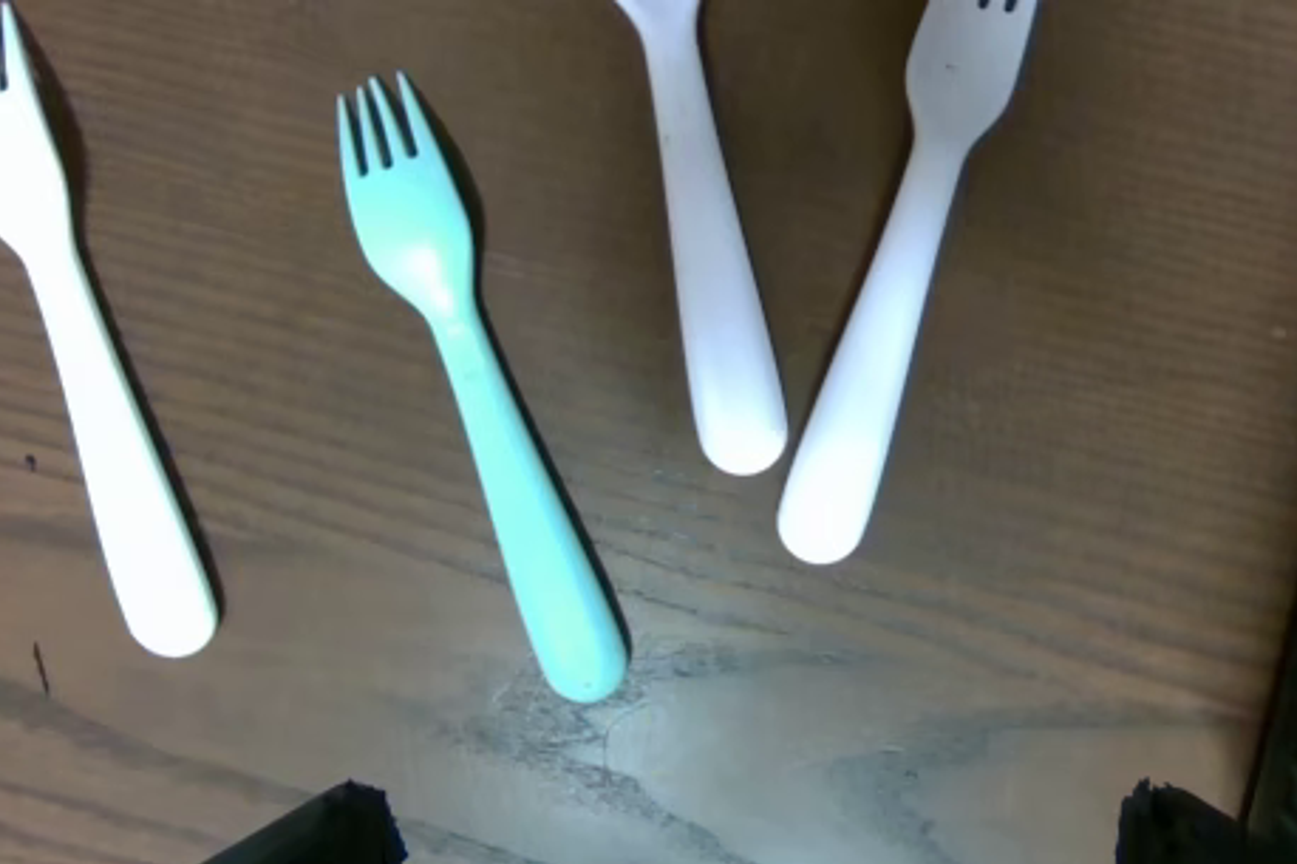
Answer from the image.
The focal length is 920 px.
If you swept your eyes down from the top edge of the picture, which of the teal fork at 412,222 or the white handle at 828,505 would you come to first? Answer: the teal fork
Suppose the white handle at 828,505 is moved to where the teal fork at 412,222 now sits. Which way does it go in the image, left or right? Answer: left
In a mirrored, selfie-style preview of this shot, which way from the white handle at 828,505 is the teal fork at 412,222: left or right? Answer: right
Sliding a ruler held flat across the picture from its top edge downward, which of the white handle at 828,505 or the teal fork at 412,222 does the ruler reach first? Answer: the teal fork
